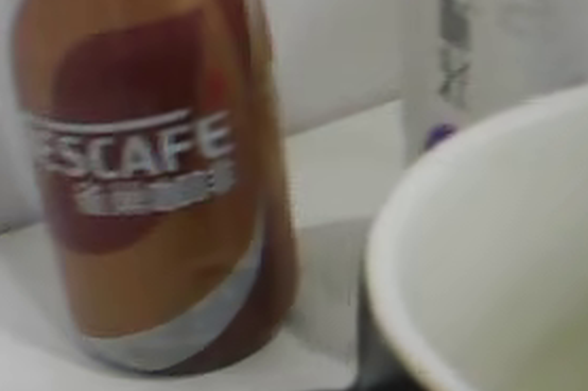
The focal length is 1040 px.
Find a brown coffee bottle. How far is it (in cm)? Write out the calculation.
Pixel: (143, 54)
Opposite edges: (24, 111), (270, 81)
Size in the image = sqrt((270 - 24)^2 + (111 - 81)^2) = 248 px
True size ≈ 5.1 cm
Depth = focal length * true size / size in the image = 1040 * 5.1 / 248 = 21.4 cm
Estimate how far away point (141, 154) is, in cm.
20.8
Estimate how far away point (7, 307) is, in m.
0.28
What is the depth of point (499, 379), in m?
0.12
